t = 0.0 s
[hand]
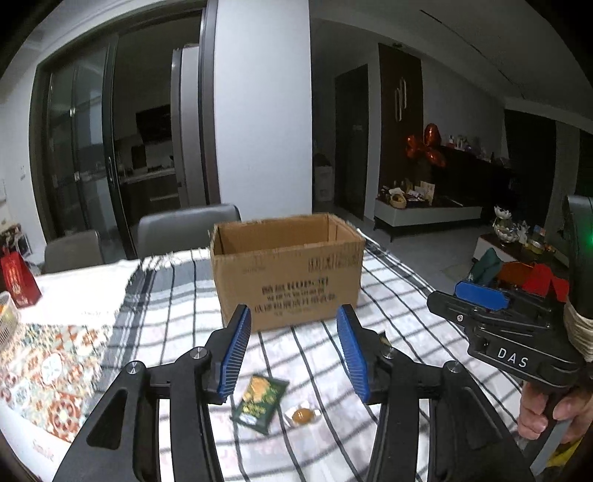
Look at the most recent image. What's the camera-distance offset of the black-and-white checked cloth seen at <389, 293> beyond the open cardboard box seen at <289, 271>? 13.0 cm
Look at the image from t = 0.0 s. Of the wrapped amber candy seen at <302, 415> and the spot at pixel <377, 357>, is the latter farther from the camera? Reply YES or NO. NO
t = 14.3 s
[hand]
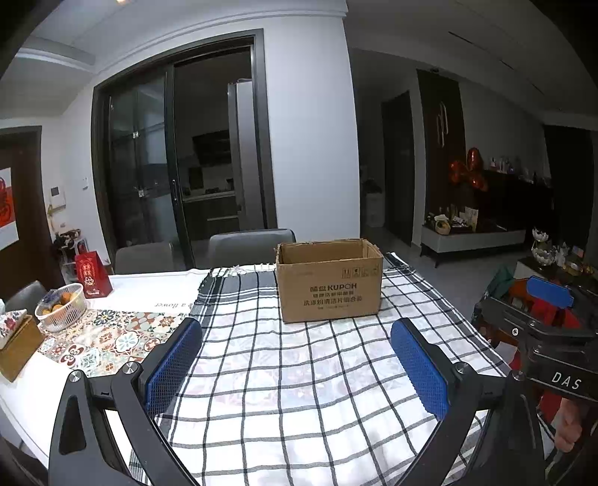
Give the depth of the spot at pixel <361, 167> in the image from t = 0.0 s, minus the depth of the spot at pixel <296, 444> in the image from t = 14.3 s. 246.5 cm
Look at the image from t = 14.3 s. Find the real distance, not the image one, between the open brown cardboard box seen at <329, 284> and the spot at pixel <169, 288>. 57.0 cm
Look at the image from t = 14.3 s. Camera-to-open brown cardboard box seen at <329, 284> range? 48.7 cm
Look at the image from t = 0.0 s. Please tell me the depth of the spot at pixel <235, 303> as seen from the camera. 32.8 cm
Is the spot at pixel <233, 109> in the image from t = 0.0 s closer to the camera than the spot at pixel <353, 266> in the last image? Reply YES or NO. NO
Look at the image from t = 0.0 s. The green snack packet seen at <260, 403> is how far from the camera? 24.4 cm
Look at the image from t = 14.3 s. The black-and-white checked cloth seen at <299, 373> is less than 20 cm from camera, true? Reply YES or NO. NO
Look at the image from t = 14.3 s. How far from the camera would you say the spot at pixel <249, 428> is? 27.4 cm
